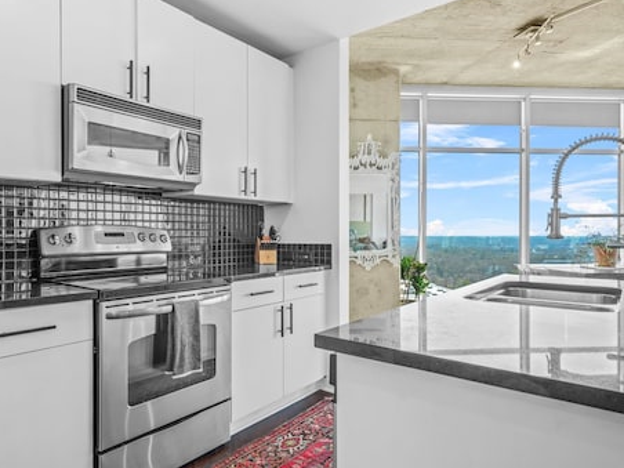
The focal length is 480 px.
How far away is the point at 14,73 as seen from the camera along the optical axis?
1.86 metres

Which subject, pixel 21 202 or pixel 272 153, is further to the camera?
pixel 272 153

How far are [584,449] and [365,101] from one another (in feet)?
15.3

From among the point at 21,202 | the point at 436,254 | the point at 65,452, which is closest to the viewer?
the point at 65,452

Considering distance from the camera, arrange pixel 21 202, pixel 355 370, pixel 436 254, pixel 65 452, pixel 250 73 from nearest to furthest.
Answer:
pixel 355 370 → pixel 65 452 → pixel 21 202 → pixel 250 73 → pixel 436 254

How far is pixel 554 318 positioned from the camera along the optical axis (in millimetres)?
1313

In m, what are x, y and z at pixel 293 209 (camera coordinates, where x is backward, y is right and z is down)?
(-3.56, -0.15, -0.18)

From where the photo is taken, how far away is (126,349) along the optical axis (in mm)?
1942

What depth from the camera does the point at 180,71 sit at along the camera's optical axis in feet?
8.60

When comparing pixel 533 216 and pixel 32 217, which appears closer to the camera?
pixel 32 217

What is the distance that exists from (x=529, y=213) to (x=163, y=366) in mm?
5240

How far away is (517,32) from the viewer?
14.1 feet

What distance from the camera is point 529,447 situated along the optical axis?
93 cm

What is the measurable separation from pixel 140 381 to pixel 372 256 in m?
3.43

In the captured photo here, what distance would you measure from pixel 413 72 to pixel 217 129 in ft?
10.5

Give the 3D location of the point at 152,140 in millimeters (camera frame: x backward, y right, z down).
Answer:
(-2391, -820, -482)

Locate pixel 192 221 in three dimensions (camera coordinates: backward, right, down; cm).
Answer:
(-313, -80, -8)

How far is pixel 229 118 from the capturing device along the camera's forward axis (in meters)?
2.98

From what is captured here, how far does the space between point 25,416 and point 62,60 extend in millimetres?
1483

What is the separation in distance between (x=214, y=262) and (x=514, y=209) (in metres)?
4.25

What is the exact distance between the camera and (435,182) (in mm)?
5961

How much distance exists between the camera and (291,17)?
9.90 ft
